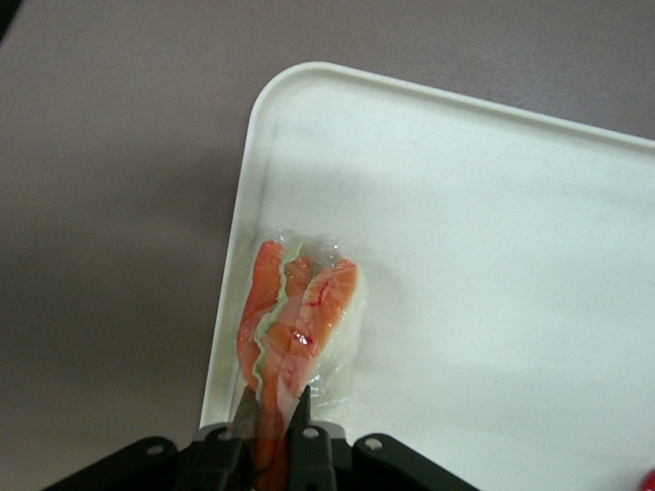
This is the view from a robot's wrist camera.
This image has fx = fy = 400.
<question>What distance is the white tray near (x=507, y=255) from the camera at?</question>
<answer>21.6cm.</answer>
